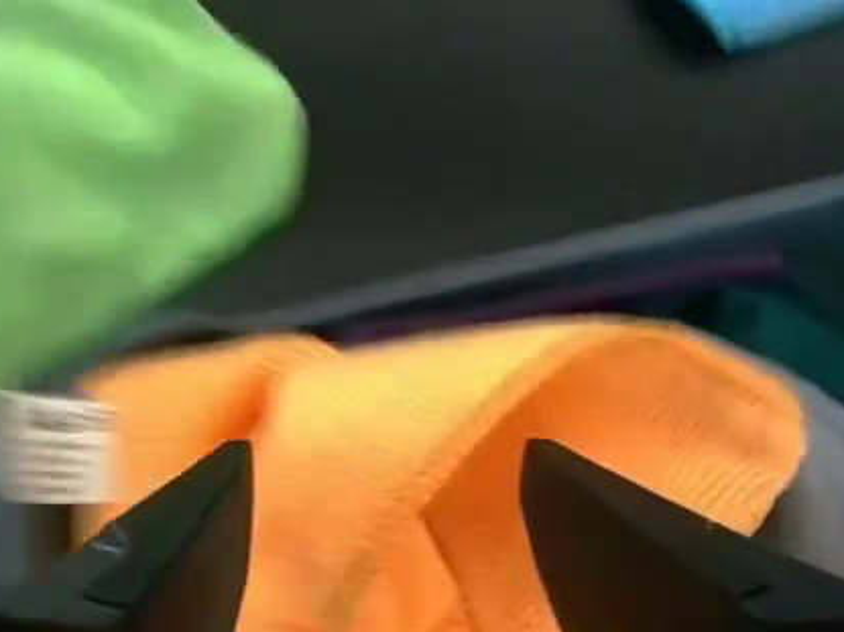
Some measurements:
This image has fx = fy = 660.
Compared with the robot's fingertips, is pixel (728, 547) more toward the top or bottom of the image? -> bottom
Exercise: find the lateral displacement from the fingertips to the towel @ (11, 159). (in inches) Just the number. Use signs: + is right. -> -4.9
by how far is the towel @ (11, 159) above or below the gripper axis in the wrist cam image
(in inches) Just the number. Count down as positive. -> -1.7
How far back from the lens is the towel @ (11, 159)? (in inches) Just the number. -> 8.8
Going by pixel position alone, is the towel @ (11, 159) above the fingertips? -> yes
